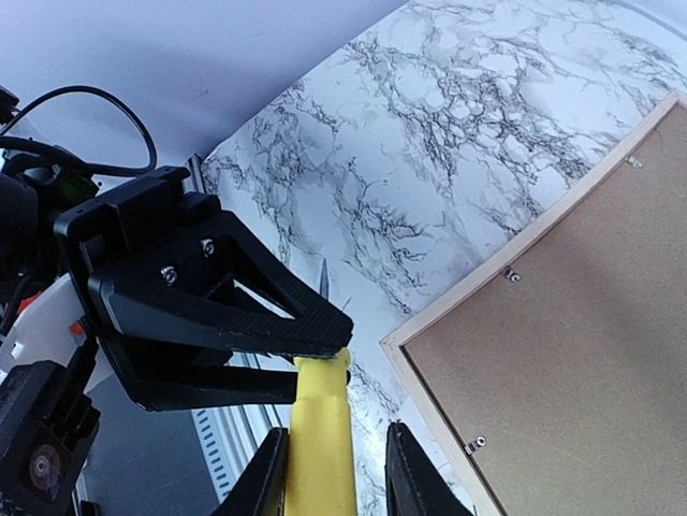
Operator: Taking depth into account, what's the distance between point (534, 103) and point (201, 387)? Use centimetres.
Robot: roughly 42.9 centimetres
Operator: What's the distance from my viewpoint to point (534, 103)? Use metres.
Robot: roughly 0.361 metres
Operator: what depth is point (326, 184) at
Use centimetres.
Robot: roughly 46.3 centimetres
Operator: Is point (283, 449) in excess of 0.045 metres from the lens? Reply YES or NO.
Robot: YES
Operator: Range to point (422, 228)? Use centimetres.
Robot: roughly 37.5 centimetres
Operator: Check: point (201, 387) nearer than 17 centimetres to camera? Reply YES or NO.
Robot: YES
